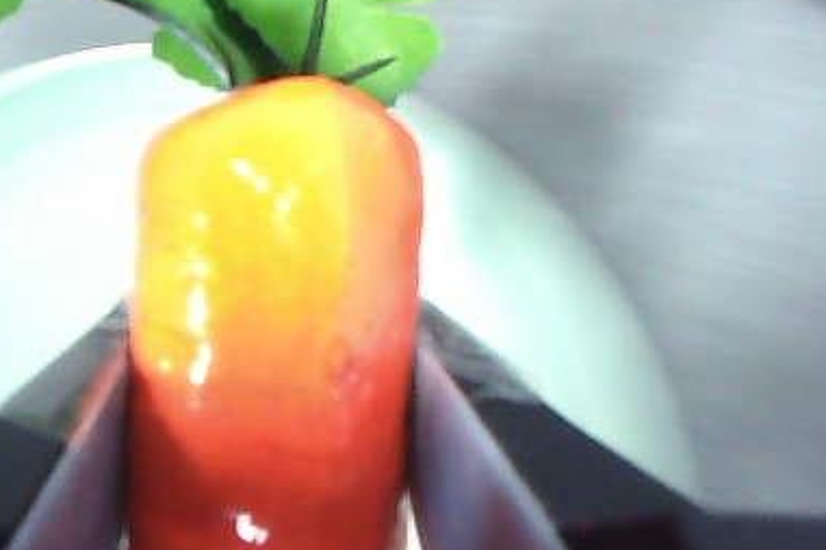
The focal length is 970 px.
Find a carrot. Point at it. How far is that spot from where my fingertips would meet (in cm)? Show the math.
Where the fingertips would meet: at (272, 325), depth ≈ 13.4 cm
Carrot: at (278, 269), depth ≈ 10.2 cm
Ahead = object depth - fingertip depth = 10.2 - 13.4 = -3.2 cm
Right of the fingertips ≈ 0.1 cm
Down from the fingertips ≈ -1.2 cm
Straight-line distance = √(ahead² + right² + down²) = √((-3.2)² + 0.1² + (-1.2)²) = 3.4 cm
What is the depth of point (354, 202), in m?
0.10
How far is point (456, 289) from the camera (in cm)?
22.7
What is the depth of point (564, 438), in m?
0.10
